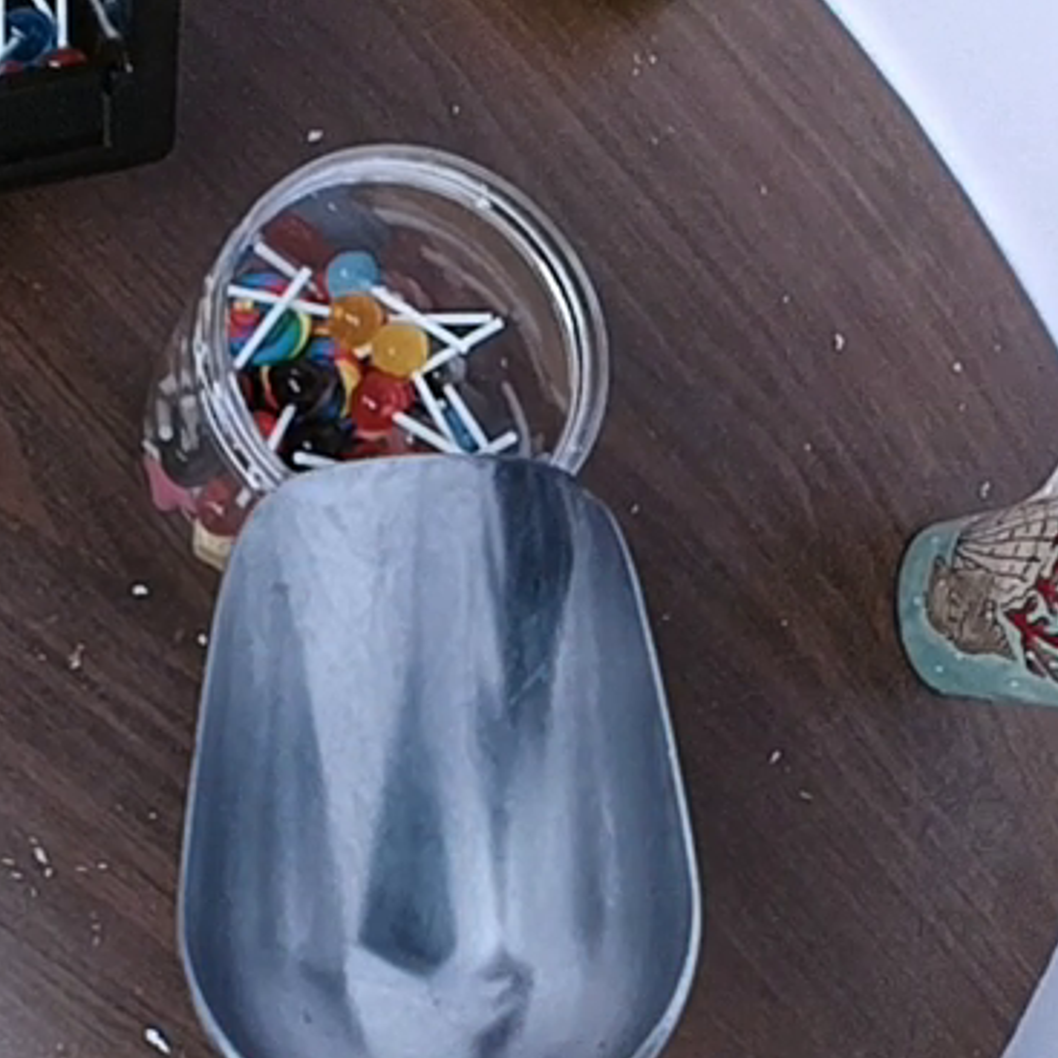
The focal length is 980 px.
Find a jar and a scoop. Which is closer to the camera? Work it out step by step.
Jar: at (393, 307), depth ≈ 20.9 cm
Scoop: at (436, 886), depth ≈ 10.8 cm
Compare the depths: 10.8 < 20.9
Closer to the camera: scoop
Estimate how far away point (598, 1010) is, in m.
0.099
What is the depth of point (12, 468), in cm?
23.9
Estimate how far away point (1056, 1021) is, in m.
0.439
